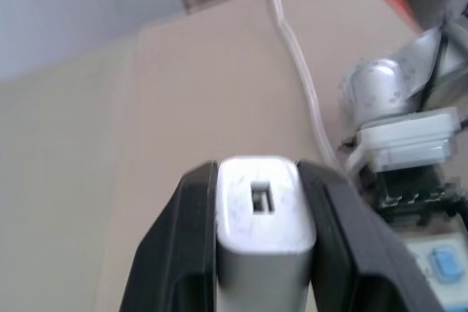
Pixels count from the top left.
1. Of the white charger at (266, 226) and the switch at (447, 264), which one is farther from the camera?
the switch
